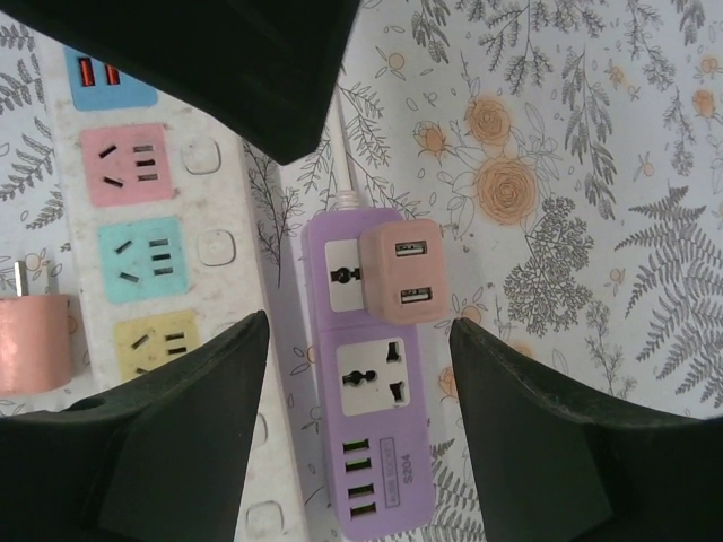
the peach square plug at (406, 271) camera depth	17.0 centimetres.
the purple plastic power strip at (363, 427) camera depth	21.2 centimetres.
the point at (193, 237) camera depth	19.7 centimetres.
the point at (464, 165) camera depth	26.0 centimetres.
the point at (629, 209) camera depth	28.4 centimetres.
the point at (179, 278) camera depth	19.6 centimetres.
